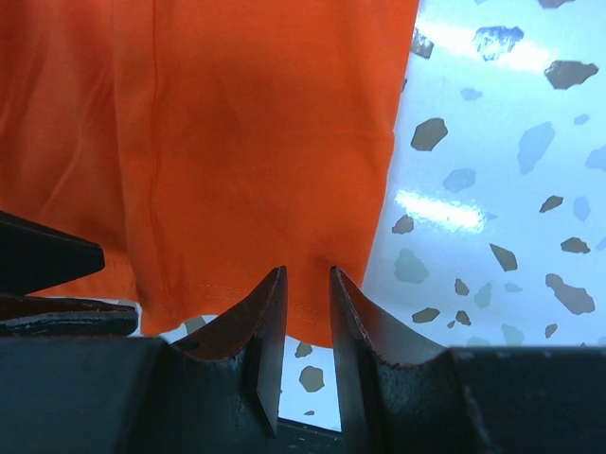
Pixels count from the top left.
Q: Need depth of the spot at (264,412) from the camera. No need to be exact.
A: 0.09 m
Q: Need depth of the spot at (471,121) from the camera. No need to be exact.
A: 0.16 m
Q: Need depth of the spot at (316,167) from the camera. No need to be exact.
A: 0.16 m
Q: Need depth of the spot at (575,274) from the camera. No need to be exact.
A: 0.18 m
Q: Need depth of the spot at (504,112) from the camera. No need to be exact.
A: 0.15 m
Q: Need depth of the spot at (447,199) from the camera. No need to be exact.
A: 0.17 m
